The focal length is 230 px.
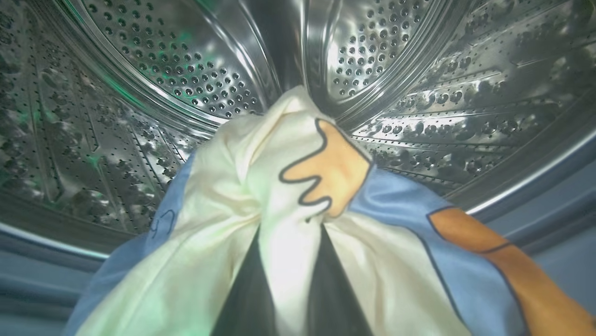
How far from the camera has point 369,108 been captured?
0.379 metres

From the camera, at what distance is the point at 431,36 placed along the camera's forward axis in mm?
297
